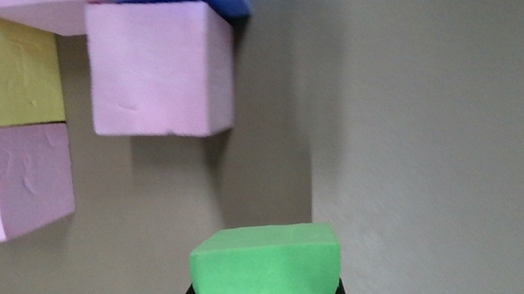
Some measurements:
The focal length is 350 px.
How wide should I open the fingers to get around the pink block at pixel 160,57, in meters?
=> Roughly 0.077 meters.
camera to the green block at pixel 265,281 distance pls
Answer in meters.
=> Depth: 0.135 meters.
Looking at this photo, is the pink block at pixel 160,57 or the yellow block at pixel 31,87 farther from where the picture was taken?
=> The yellow block, by depth.
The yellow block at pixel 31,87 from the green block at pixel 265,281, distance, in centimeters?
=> I'd say 18.8 centimeters.
